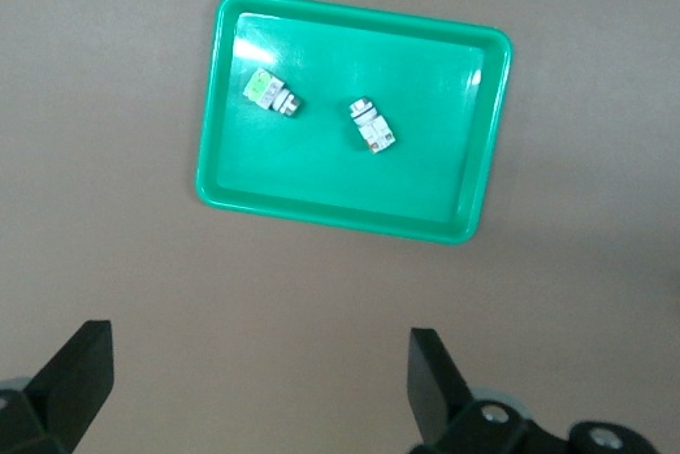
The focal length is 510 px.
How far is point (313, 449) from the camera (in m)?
0.672
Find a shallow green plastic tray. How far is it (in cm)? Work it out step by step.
Pixel: (434, 74)
Endpoints: (207, 96), (494, 139)
Size in pixels = √((494 - 207)² + (139 - 96)²) = 290 px
True size ≈ 33.6 cm
Distance = focal length × true size / size in pixels = 510 × 33.6 / 290 = 59.1 cm
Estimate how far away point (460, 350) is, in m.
0.643
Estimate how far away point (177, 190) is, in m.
0.626
